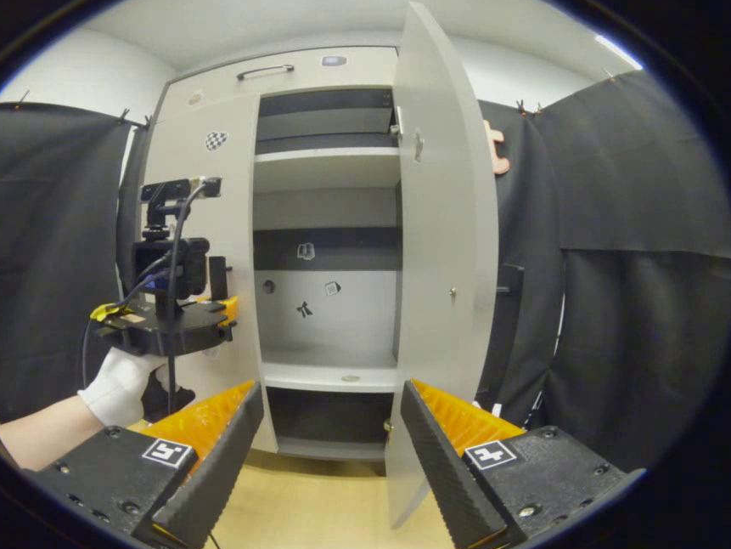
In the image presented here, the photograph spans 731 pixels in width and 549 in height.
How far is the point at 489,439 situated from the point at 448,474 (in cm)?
2.3

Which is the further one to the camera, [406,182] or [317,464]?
[317,464]

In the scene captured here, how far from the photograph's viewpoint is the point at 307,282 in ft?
2.436

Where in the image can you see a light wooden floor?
[312,513]

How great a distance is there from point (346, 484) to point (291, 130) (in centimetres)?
103.7

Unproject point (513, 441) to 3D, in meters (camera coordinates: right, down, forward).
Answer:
(0.057, 0.067, 0.071)

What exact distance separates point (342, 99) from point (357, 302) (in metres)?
0.577

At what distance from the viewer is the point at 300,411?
25.85 inches

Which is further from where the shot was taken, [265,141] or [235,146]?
[265,141]

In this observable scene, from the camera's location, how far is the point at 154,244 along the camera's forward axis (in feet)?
0.729

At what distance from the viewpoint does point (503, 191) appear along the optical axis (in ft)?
2.993

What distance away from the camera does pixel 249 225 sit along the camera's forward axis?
0.393 meters

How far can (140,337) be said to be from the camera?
19.2 centimetres

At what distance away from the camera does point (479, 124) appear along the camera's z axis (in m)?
0.143

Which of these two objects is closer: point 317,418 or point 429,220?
point 429,220

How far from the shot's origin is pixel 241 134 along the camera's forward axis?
37.6 cm

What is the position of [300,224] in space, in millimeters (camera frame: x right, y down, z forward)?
(-172, -154, 709)

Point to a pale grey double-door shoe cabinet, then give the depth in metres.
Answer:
(286,80), 0.372 metres

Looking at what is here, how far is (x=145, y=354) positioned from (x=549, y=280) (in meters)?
1.214
